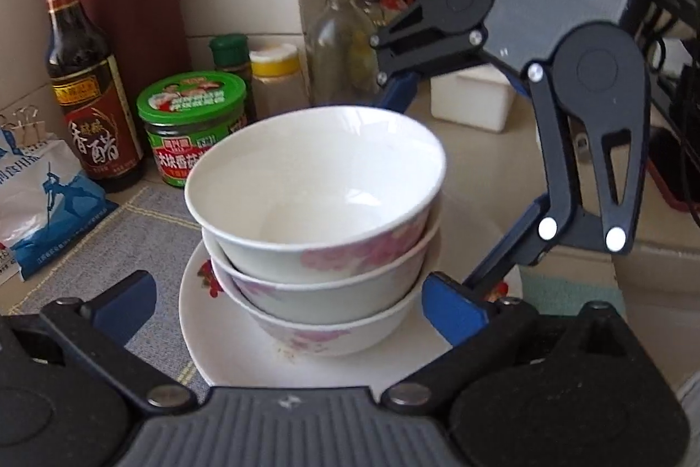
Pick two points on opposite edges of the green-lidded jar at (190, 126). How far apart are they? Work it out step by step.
True size: about 9.2 cm
Endpoints: (149, 141), (244, 108)
Apparent size = sqrt((244 - 149)^2 + (141 - 108)^2) = 101 px
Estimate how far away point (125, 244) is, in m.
0.315
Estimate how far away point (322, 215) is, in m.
0.201
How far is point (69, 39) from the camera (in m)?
0.314
